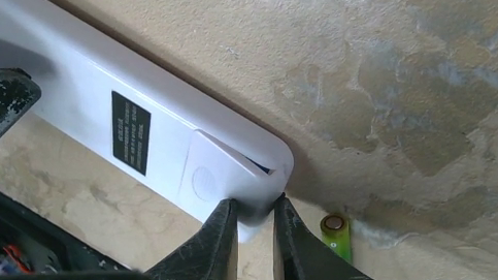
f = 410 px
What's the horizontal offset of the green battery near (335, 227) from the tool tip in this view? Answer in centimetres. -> 2.9 centimetres to the right
